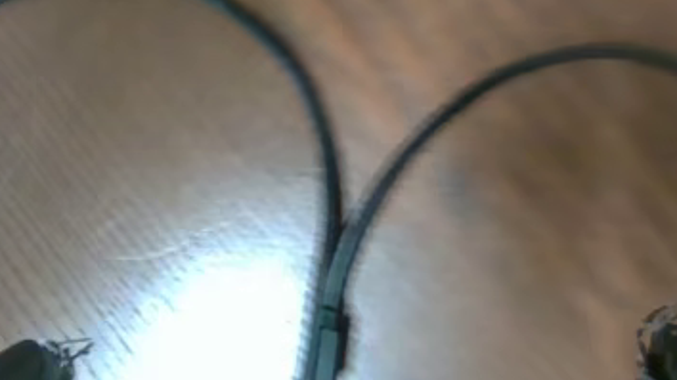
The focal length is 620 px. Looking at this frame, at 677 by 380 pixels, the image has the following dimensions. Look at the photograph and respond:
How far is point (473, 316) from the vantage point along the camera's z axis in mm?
203

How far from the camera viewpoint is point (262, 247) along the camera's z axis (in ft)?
0.714

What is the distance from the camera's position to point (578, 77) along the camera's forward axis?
193 mm

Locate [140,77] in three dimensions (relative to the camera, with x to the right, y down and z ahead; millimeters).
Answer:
(-72, -41, 226)

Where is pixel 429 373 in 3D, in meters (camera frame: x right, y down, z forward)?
(0.030, 0.061, 0.207)

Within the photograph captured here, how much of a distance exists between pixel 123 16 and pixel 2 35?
0.052 metres

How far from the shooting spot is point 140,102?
22.6 cm

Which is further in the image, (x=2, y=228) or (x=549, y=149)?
(x=2, y=228)

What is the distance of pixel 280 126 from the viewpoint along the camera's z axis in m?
0.215

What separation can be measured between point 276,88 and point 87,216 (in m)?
0.087

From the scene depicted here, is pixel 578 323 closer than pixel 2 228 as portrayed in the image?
Yes

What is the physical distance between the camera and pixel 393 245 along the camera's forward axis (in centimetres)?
20.8

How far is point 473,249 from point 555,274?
0.027m

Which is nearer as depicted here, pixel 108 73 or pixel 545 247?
pixel 545 247

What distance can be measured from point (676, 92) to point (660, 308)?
2.61 inches

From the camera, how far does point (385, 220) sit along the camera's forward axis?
0.683ft

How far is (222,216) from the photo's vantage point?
22.1 centimetres

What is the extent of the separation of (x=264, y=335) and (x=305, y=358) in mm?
16

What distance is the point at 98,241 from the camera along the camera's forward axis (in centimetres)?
23.2

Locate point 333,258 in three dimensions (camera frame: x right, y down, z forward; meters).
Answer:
(-0.002, 0.023, 0.212)
